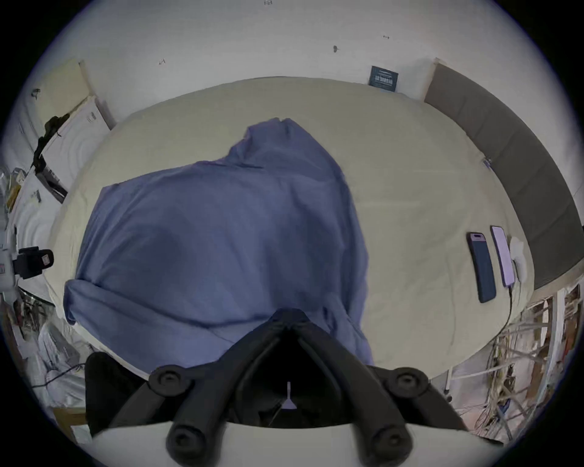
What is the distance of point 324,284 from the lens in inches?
7.79

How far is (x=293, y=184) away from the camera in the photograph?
260 millimetres

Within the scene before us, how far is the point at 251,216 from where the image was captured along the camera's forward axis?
0.24m

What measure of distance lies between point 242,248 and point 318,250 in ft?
0.33

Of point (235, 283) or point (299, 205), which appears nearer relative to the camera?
point (235, 283)

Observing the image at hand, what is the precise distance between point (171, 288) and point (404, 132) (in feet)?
2.10

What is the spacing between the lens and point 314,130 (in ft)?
1.16

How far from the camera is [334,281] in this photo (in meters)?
0.20

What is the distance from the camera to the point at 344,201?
0.839 feet

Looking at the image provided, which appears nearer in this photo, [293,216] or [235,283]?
[235,283]

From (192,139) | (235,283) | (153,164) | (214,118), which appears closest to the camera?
(235,283)

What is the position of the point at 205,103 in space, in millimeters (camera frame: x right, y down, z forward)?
(-338, -510, 494)

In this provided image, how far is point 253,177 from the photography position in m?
0.27

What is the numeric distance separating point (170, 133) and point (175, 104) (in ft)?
1.45

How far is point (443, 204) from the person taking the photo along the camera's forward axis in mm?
265

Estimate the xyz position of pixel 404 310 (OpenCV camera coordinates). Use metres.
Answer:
(0.153, 0.105, 0.190)

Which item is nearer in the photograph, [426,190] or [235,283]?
[235,283]

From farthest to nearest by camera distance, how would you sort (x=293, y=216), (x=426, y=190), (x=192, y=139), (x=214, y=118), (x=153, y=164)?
(x=214, y=118)
(x=192, y=139)
(x=153, y=164)
(x=426, y=190)
(x=293, y=216)

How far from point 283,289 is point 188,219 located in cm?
18.2

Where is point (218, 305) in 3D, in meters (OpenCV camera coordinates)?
(-0.090, 0.088, 0.189)

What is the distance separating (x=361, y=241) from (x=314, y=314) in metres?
0.12

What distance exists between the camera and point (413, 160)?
317 mm
